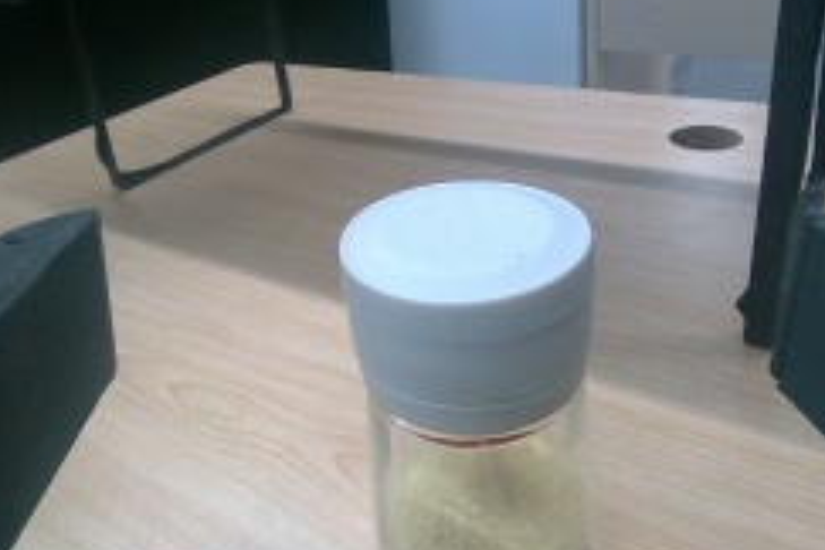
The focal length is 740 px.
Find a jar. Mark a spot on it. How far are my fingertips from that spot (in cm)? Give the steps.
Where the fingertips would meet: at (434, 232), depth ≈ 11.2 cm
Jar: at (463, 249), depth ≈ 19.9 cm
Forward = object depth - fingertip depth = 19.9 - 11.2 = 8.7 cm
Right of the fingertips ≈ 1.5 cm
Down from the fingertips ≈ 1.0 cm
Total distance = √(forward² + right² + down²) = √(8.7² + 1.5² + 1.0²) = 8.9 cm
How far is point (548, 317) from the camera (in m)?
0.184
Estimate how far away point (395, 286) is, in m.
0.187
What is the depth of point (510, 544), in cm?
20.1
